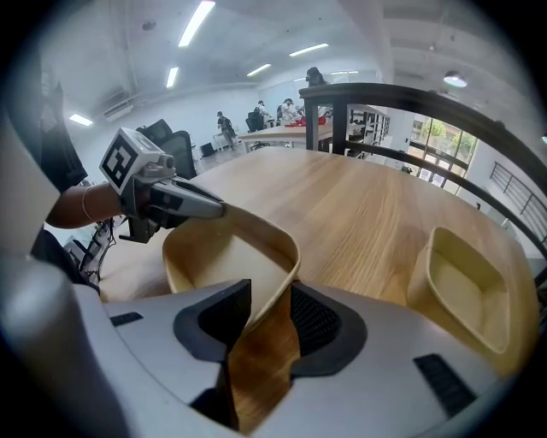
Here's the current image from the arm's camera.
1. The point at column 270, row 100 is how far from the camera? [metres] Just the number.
4.326
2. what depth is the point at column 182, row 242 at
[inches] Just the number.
6.3
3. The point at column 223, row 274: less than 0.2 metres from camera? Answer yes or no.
yes
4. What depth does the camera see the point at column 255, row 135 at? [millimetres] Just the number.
1258
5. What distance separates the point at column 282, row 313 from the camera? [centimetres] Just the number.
11.4
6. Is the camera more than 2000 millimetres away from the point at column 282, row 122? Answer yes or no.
yes
